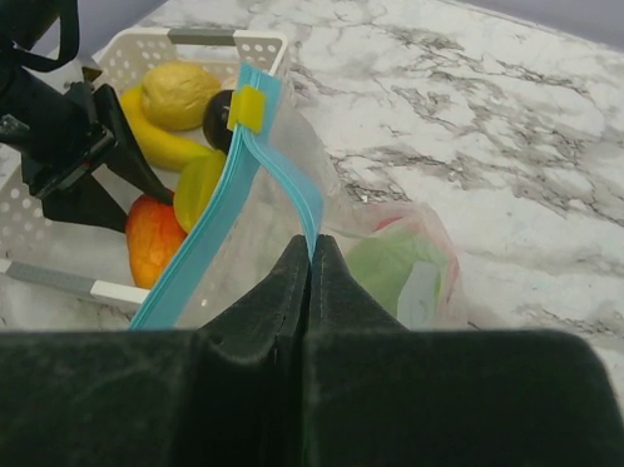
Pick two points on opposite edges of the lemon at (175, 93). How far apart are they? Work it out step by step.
Real size ~ 7.7 cm
Edges: (158, 126), (193, 62)
Size in the image = sqrt((193 - 158)**2 + (126 - 62)**2) = 73 px
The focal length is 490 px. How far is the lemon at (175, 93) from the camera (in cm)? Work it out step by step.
Depth = focal length * real size / size in the image = 490 * 7.7 / 73 = 51.7 cm
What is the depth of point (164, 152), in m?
0.497
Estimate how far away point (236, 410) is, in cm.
4.6
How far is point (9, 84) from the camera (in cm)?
34.2
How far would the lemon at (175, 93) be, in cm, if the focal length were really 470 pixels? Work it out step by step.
Depth = focal length * real size / size in the image = 470 * 7.7 / 73 = 49.6 cm
